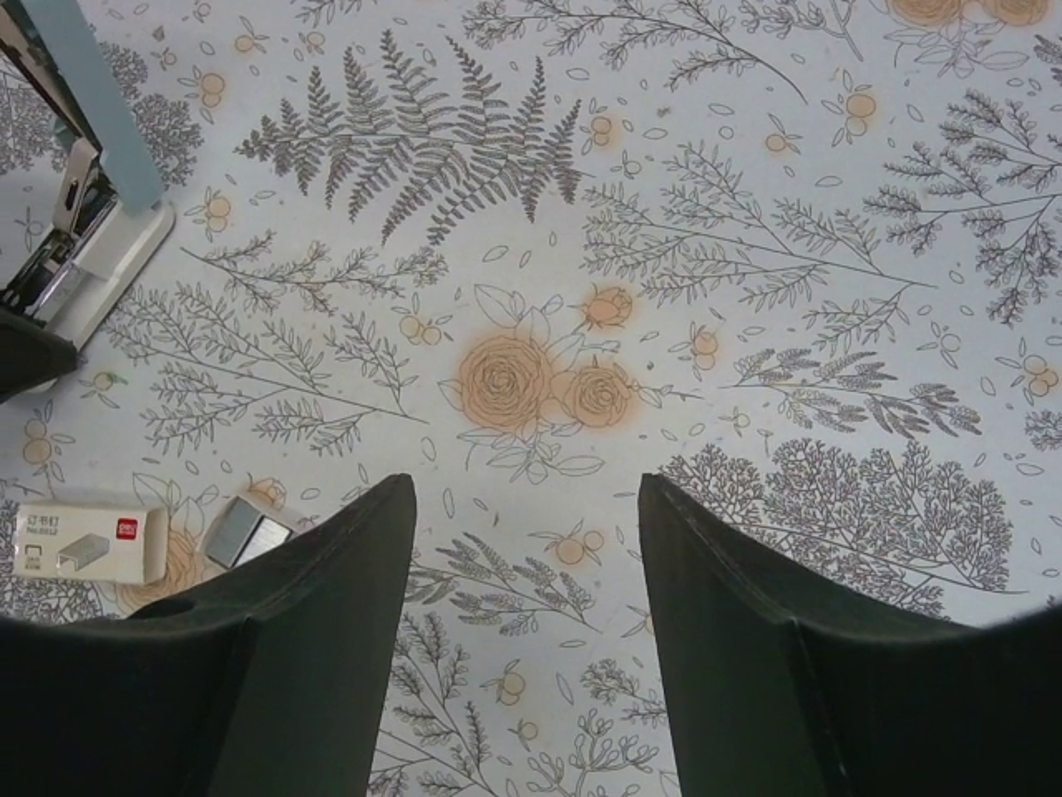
<question>What width must the gripper clear to close on the beige box at (63, 540)? Tell me briefly.</question>
<answer>I'd say 3.0 centimeters.</answer>
<question>Please estimate the real-world length of the beige box at (63, 540), taking its longest visible dimension. Tell me briefly.</question>
<answer>My estimate is 5.8 centimeters.</answer>
<question>What's the depth to the beige box at (63, 540)? Tell me briefly.</question>
<answer>26.5 centimeters.</answer>
<question>Find the distance between the stapler at (112, 216) and the camera. Tell me briefly.</question>
<answer>I'd estimate 26.6 centimeters.</answer>
